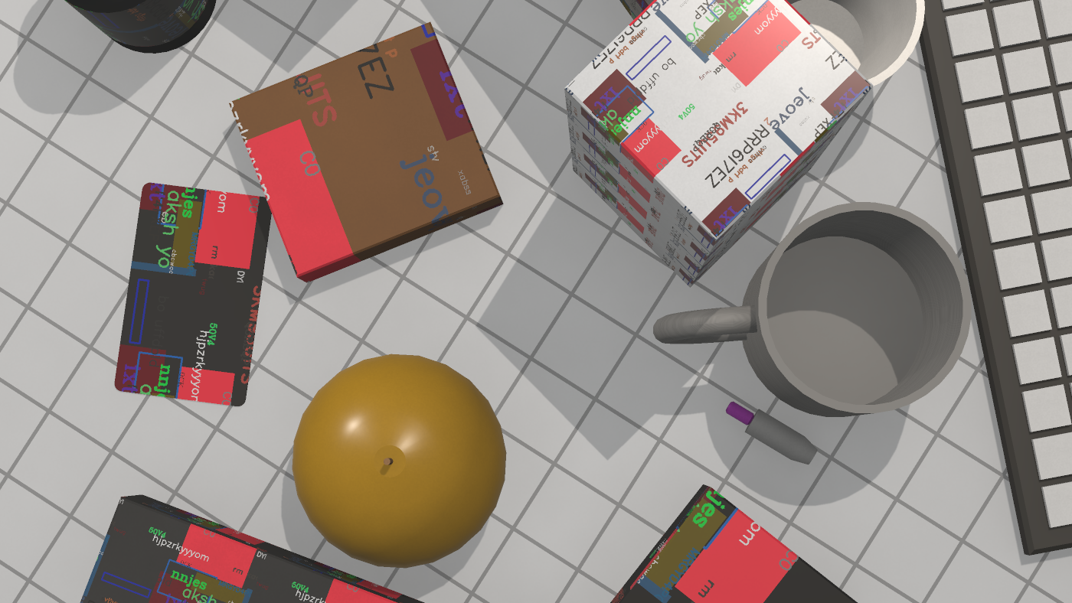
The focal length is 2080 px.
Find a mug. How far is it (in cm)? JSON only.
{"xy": [846, 313], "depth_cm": 83.4}
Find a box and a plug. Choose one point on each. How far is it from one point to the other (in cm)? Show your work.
Box: at (365, 153), depth ≈ 81.9 cm
Plug: at (774, 434), depth ≈ 82.4 cm
Difference across the image ≈ 19.6 cm
Depth difference = 82.4 - 81.9 = 0.5 cm
Total distance = sqrt(difference across the image^2 + depth difference^2) = sqrt(19.6^2 + 0.5^2) = 19.6 cm
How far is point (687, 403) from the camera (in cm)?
83.7
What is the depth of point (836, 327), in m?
0.83
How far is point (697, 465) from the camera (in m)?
0.83
